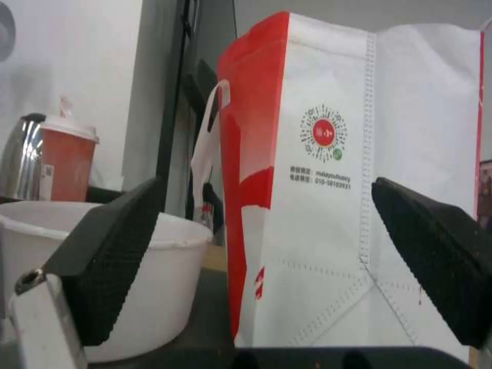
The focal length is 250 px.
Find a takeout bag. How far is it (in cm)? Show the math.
Position in the image: (328, 169)
Endpoints: (223, 179), (476, 193)
Size in pixels = √((476 − 223)² + (193 − 179)²) = 253 px
True size ≈ 28.4 cm
Distance = focal length × true size / size in pixels = 250 × 28.4 / 253 = 28.1 cm
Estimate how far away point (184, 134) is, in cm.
129.2
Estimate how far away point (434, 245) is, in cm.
8.6
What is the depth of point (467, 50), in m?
0.270
